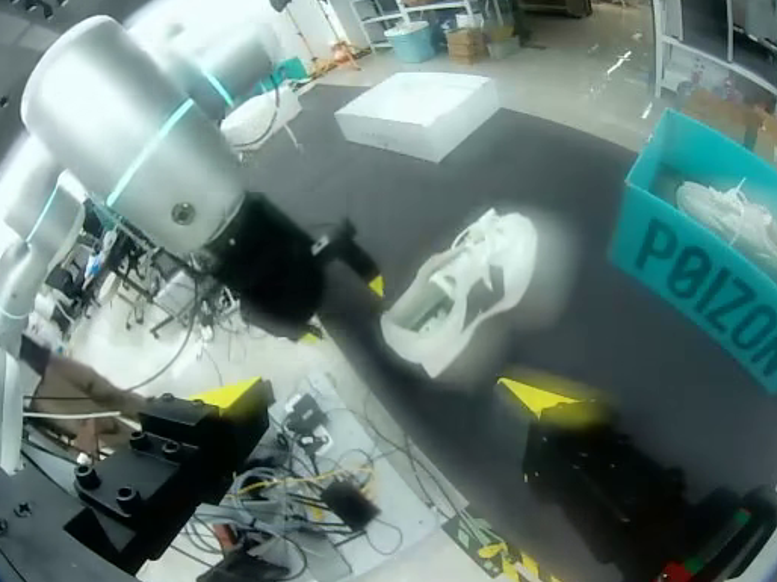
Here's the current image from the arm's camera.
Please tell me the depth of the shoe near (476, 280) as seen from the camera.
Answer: 40 cm
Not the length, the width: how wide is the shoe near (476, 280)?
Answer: 12 cm
